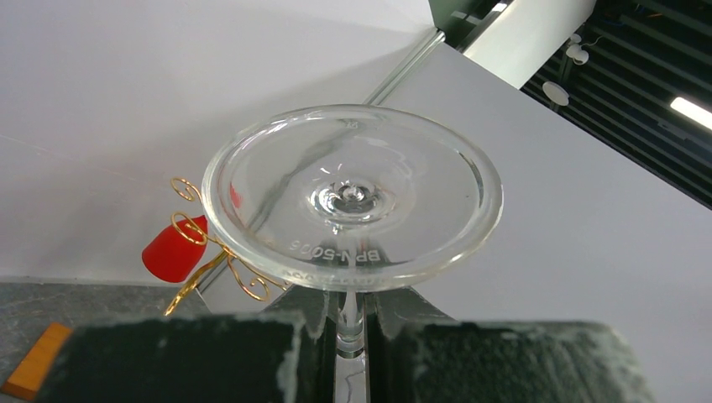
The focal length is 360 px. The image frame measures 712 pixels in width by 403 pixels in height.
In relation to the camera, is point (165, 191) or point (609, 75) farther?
point (609, 75)

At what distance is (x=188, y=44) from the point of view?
0.568 metres

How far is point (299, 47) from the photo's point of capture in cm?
71.6

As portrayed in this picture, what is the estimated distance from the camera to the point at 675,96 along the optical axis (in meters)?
2.175

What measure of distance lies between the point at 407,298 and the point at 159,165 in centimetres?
71.5

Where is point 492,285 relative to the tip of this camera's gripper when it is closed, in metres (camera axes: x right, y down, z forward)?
(0.281, 0.156, 0.622)

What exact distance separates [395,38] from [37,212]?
80.6cm

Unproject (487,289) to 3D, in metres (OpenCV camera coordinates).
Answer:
(0.269, 0.184, 0.773)

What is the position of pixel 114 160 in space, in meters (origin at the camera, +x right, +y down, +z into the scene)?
(-0.421, -0.072, 0.612)

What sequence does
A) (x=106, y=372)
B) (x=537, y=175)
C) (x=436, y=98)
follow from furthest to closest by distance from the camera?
(x=436, y=98)
(x=537, y=175)
(x=106, y=372)

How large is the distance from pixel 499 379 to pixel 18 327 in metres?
0.765

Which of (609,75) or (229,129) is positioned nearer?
(229,129)

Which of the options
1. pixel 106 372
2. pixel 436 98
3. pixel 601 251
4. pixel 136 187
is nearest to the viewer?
pixel 106 372

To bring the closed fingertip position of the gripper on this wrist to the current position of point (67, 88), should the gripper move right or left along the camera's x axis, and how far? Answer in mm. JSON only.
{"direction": "left", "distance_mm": 406}

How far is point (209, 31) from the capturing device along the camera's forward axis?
1.895ft

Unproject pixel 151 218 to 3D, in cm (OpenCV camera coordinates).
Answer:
(-43.6, 3.3, 74.7)

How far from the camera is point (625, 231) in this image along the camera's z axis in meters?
0.715

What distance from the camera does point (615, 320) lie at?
0.684 metres

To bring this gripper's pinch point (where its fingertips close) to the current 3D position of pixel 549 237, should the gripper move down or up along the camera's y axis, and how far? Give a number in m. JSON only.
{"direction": "down", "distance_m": 0.053}

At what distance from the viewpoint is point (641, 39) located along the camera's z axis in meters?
2.088

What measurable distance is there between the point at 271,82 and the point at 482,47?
109.3 centimetres

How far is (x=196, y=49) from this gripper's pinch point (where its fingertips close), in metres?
0.573

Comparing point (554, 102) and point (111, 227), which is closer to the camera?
point (111, 227)

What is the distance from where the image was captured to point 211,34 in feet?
1.909

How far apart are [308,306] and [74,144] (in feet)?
2.122

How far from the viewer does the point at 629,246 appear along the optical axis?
0.707 meters

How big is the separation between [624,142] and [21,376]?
11.204ft
